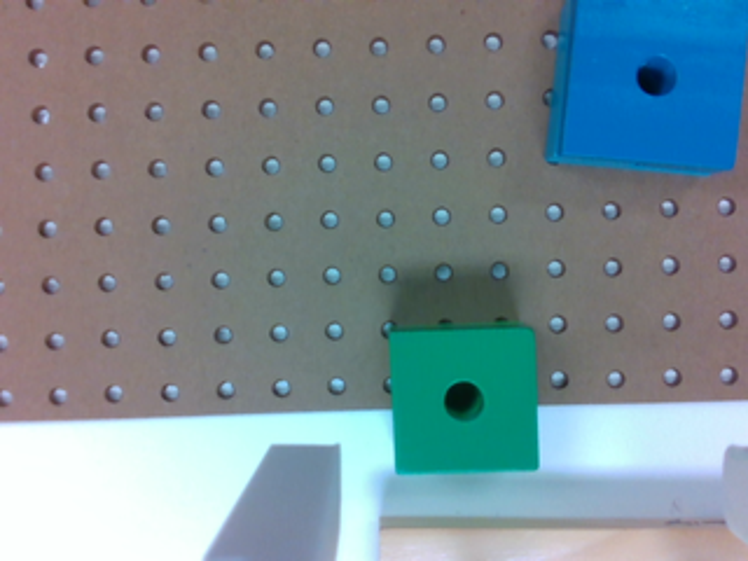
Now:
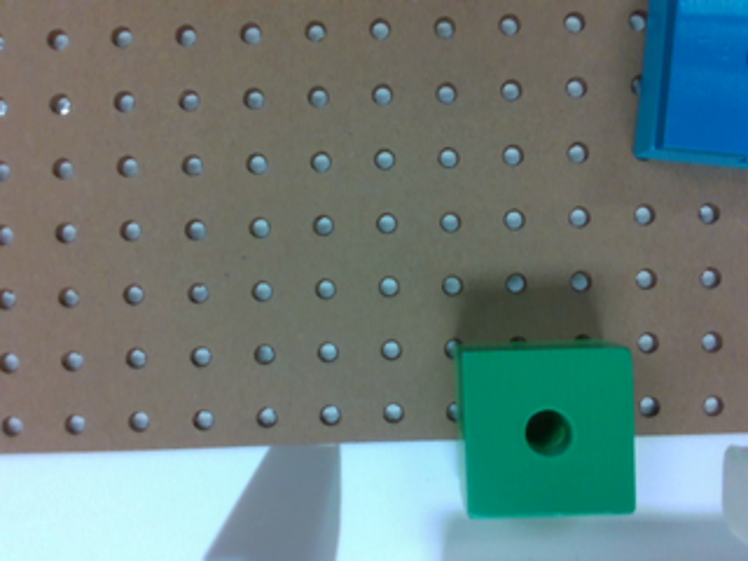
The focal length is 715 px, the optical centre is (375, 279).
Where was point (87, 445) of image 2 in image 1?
[69, 414]
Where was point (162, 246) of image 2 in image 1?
[132, 240]
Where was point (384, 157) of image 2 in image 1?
[327, 161]
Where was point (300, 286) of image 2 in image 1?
[254, 275]
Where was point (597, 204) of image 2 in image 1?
[513, 203]
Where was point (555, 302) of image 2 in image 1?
[477, 289]
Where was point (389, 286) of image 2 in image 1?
[332, 275]
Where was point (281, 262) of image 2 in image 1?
[237, 254]
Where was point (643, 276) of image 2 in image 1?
[554, 266]
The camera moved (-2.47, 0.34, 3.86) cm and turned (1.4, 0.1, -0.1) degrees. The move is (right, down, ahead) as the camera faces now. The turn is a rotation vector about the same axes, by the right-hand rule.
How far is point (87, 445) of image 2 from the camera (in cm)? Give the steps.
Same point in image 1: (69, 414)
Lens distortion: small
Corrected for the turn = (69, 414) rotated by (-1.4, -0.1, 0.1) degrees = (66, 432)
Disparity in x = 66 − 87 = -21 px
Pixels from centre = 66 − 375 = -309 px
Depth = (focal length × move right − pixels from centre × move ahead) / disparity = (715 × (-2.47) − (-309) × 3.86) / (-21) = (-1766.05 − (-1192.74)) / (-21) = -573.31 / (-21) = 27.3 cm
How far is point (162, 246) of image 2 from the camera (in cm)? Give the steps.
Same point in image 1: (132, 240)
Lens distortion: small
Corrected for the turn = (132, 240) rotated by (-1.4, -0.1, 0.1) degrees = (131, 257)
Disparity in x = 131 − 162 = -31 px
Pixels from centre = 131 − 375 = -244 px
Depth = (focal length × move right − pixels from centre × move ahead) / disparity = (715 × (-2.47) − (-244) × 3.86) / (-31) = (-1766.05 − (-941.84)) / (-31) = -824.21 / (-31) = 26.6 cm
